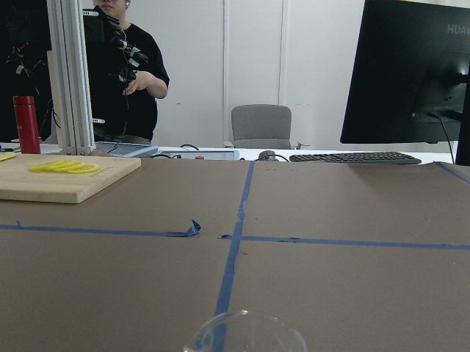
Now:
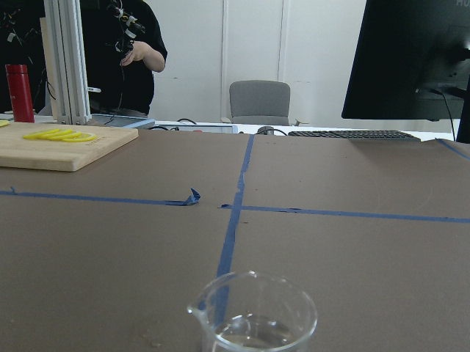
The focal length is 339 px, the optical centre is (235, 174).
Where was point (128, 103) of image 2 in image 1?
[132, 131]
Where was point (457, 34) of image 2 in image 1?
[450, 59]
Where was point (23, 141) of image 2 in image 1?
[29, 173]
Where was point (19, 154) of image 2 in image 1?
[25, 187]
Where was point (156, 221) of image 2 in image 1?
[158, 253]
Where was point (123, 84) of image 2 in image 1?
[127, 112]
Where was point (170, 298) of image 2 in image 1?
[169, 334]
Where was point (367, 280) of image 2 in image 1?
[364, 312]
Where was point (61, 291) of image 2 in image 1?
[64, 328]
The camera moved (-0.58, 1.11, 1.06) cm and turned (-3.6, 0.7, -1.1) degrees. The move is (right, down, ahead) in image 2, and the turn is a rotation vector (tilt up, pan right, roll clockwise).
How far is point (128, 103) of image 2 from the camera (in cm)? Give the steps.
Match in image 1: (132, 131)
Lens distortion: small
Corrected for the turn = (132, 131) rotated by (3.6, -0.7, 1.1) degrees = (127, 107)
Parallax in y = 107 - 103 = 4 px, too small to triangulate
Depth by eye ~ 174.5 cm
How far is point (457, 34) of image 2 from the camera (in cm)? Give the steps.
Match in image 1: (450, 59)
Lens distortion: small
Corrected for the turn = (450, 59) rotated by (3.6, -0.7, 1.1) degrees = (452, 40)
Parallax in y = 40 - 34 = 6 px, too small to triangulate
Depth by eye ~ 76.4 cm
